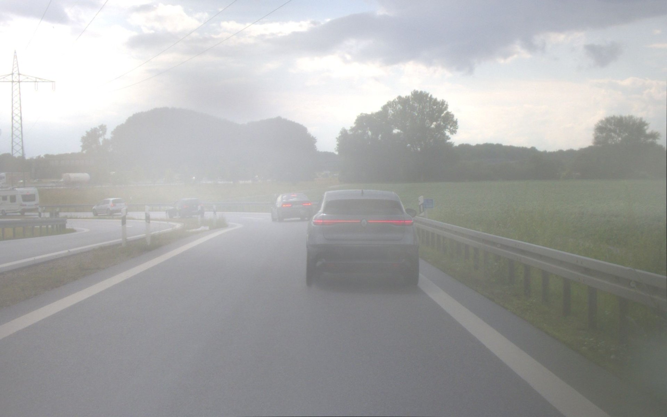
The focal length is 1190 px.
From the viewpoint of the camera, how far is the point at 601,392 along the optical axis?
9.03m

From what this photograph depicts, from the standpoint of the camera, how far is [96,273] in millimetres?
21384

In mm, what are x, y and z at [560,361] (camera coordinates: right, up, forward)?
(2051, -1395, 10658)

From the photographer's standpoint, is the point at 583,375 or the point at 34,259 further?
the point at 34,259

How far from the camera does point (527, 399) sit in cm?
870

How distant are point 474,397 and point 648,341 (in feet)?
8.84

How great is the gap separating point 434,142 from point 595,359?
95.9 ft

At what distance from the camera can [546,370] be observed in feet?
32.9

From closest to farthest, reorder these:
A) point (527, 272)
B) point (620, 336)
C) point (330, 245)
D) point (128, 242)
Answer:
point (620, 336), point (330, 245), point (527, 272), point (128, 242)

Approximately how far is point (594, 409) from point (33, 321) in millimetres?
7234

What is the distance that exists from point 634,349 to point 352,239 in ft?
20.9

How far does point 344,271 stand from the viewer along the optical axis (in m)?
17.3

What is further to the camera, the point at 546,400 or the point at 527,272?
the point at 527,272

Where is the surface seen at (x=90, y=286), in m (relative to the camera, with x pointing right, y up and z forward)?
(-3.66, -1.24, 18.06)

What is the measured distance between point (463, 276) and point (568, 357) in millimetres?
9992

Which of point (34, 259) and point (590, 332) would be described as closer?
point (590, 332)

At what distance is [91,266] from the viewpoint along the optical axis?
23162 mm

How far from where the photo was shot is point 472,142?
130ft

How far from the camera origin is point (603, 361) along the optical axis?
35.1ft

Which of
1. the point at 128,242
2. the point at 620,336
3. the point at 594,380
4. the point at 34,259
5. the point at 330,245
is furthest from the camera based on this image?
the point at 128,242

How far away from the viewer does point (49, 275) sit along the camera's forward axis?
2120 centimetres

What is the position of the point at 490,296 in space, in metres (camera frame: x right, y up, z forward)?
(2.28, -1.32, 17.07)

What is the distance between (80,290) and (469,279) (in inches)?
256
